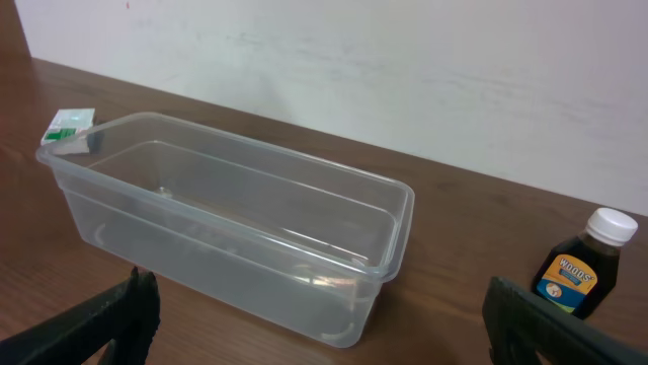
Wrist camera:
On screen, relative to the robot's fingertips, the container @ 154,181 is higher.
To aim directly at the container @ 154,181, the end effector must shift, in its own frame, down.
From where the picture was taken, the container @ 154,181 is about 39.6 cm away.
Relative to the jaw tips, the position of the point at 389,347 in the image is lower.
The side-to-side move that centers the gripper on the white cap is 23.8 cm to the right.
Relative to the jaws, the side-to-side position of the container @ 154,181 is 20.4 cm to the left.
